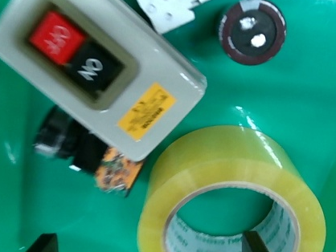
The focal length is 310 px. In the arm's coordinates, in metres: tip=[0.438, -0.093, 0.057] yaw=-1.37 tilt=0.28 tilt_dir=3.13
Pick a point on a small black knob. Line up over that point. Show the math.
Small black knob: pixel (252, 29)
Spot straight below the gripper: (155, 217)
Offset right in the image ≈ 0.049 m
Offset up in the image ≈ 0.104 m
Image right, in the arm's axes = (cos(yaw), sin(yaw)) = (cos(-1.37), sin(-1.37)) = (0.199, -0.980)
Image up, in the arm's axes = (-sin(yaw), cos(yaw)) = (0.980, 0.199)
Move = offset right × image right + offset up × image up = 0.049 × (0.199, -0.980) + 0.104 × (0.980, 0.199) = (0.112, -0.027) m
New position = tip + move = (0.438, -0.093) + (0.112, -0.027) = (0.550, -0.120) m
Length of the move = √(0.112² + (-0.027)²) = 0.115 m
Lined up before the move (within 0.02 m)? 0.115 ≥ 0.02, so no
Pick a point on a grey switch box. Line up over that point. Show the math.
Grey switch box: pixel (96, 77)
Spot straight below the gripper: (155, 217)
Offset right in the image ≈ -0.023 m
Offset up in the image ≈ 0.084 m
Image right, in the arm's axes = (cos(yaw), sin(yaw)) = (cos(-1.37), sin(-1.37)) = (0.199, -0.980)
Image up, in the arm's axes = (-sin(yaw), cos(yaw)) = (0.980, 0.199)
Move = offset right × image right + offset up × image up = -0.023 × (0.199, -0.980) + 0.084 × (0.980, 0.199) = (0.078, 0.039) m
New position = tip + move = (0.438, -0.093) + (0.078, 0.039) = (0.516, -0.054) m
Length of the move = √(0.078² + 0.039²) = 0.087 m
Lined up before the move (within 0.02 m)? 0.087 ≥ 0.02, so no
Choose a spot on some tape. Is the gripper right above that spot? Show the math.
Tape: pixel (234, 206)
Spot straight below the gripper: (155, 217)
Offset right in the image ≈ 0.053 m
Offset up in the image ≈ -0.024 m (as if seen from straight overhead; perspective puts the point's pixel above the landing spot)
Image right, in the arm's axes = (cos(yaw), sin(yaw)) = (cos(-1.37), sin(-1.37)) = (0.199, -0.980)
Image up, in the arm's axes = (-sin(yaw), cos(yaw)) = (0.980, 0.199)
Move = offset right × image right + offset up × image up = 0.053 × (0.199, -0.980) + (-0.024) × (0.980, 0.199) = (-0.013, -0.057) m
New position = tip + move = (0.438, -0.093) + (-0.013, -0.057) = (0.425, -0.150) m
Length of the move = √((-0.013)² + (-0.057)²) = 0.058 m
Lined up (within 0.02 m)? 0.058 ≥ 0.02, so no
